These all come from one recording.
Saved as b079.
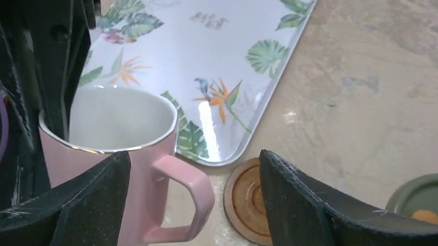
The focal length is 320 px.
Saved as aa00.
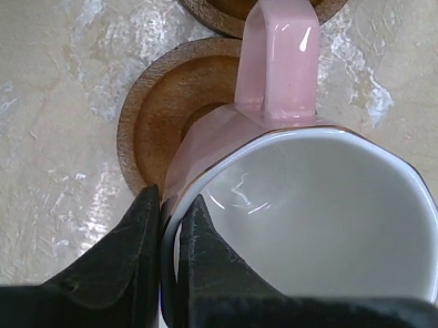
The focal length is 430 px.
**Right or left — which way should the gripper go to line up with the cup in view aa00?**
right

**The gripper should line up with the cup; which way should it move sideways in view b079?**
left

